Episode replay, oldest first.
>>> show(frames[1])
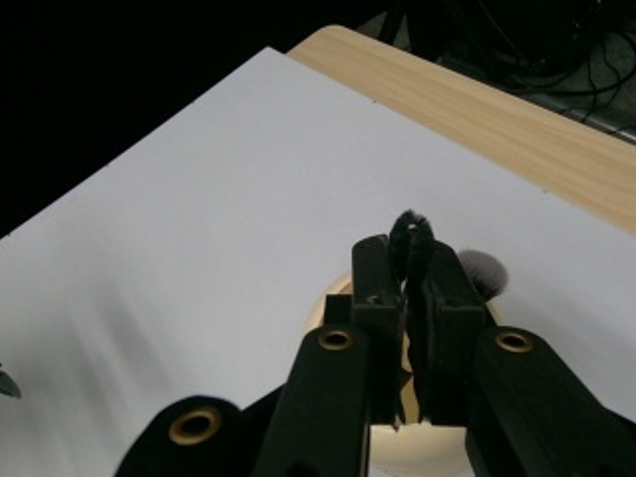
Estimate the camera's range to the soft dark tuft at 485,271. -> 17.6 cm.
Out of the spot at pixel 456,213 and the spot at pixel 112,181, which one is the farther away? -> The spot at pixel 112,181.
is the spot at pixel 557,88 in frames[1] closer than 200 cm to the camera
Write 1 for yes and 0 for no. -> 1
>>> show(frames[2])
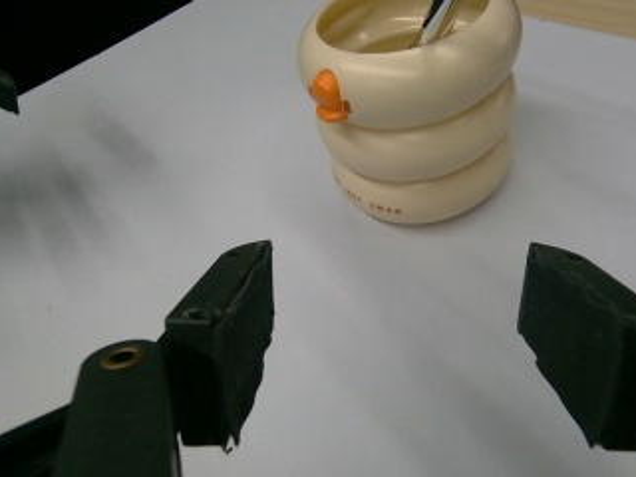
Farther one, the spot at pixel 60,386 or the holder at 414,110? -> The spot at pixel 60,386.
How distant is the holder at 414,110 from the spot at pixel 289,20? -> 32.5 cm.
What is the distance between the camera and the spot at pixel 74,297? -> 28.1 cm.
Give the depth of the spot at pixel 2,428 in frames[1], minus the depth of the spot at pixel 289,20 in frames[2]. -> -7.3 cm.
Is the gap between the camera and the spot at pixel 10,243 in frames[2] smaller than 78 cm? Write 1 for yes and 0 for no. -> 1
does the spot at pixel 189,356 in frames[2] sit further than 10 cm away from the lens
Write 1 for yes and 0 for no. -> 0
